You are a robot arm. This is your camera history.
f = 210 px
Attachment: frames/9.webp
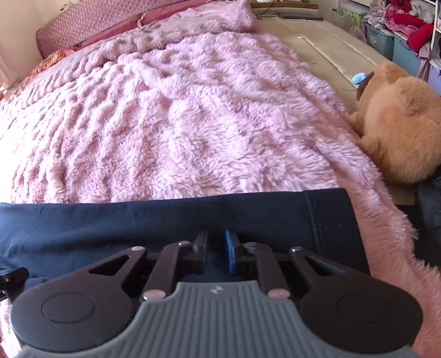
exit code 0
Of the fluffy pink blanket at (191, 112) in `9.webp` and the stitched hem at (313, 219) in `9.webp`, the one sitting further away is the fluffy pink blanket.
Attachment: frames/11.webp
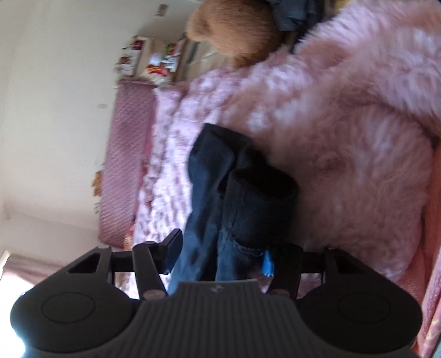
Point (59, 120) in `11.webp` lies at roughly 1862 millimetres from the camera.
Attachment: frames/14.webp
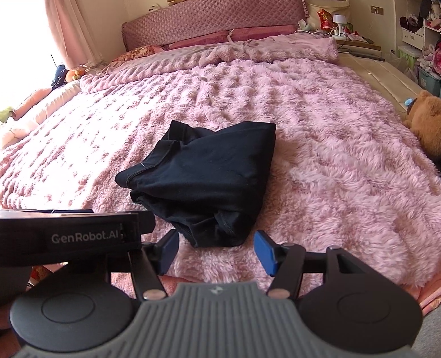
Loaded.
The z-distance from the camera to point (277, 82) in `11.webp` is 176 millimetres.
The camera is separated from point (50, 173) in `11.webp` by 2034 millimetres.
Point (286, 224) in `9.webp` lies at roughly 136 millimetres from the camera.
